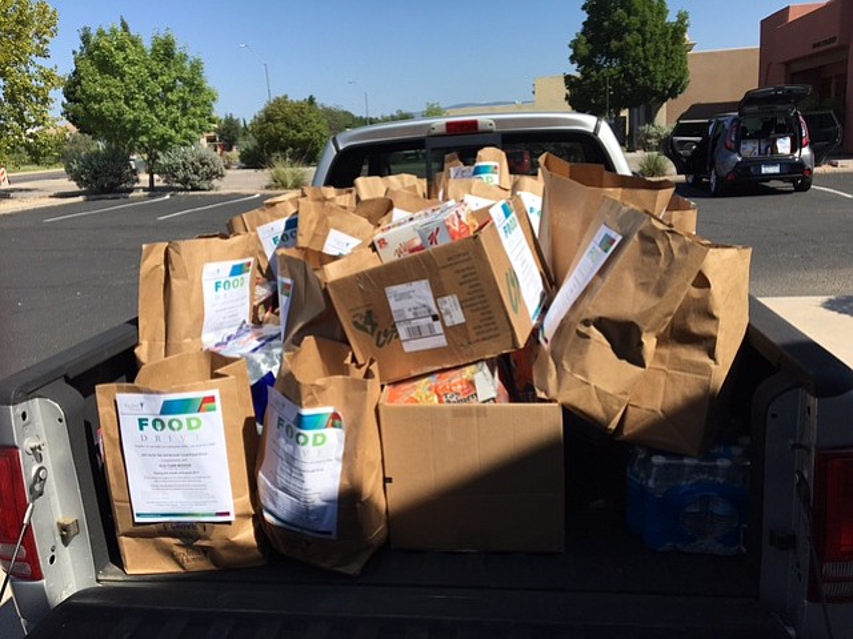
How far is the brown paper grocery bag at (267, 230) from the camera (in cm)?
287.9
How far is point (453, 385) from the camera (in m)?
2.041
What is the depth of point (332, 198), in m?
3.215
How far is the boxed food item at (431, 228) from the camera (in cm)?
228.3
